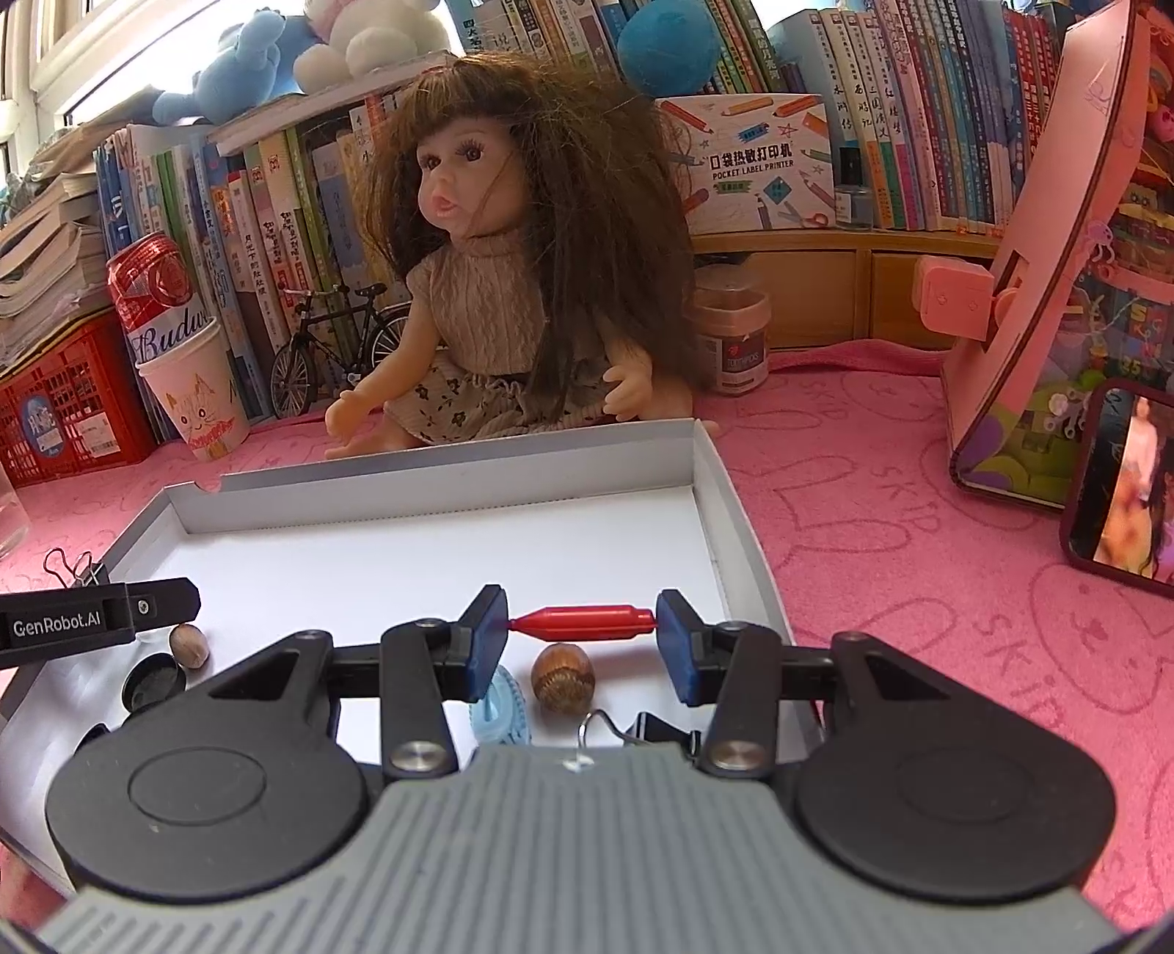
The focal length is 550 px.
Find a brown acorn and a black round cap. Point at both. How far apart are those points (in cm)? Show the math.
Brown acorn: pixel (563, 675), depth ≈ 15.2 cm
Black round cap: pixel (153, 680), depth ≈ 16.2 cm
Difference in the image plane ≈ 17.3 cm
Depth difference = 16.2 − 15.2 = 1.0 cm
Total distance = √(difference in the image plane² + depth difference²) = √(17.3² + 1.0²) = 17.3 cm
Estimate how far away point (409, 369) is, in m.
0.311
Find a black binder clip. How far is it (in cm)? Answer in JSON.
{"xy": [646, 726], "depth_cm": 13.5}
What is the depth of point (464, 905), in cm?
3.5
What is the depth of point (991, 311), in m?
0.201
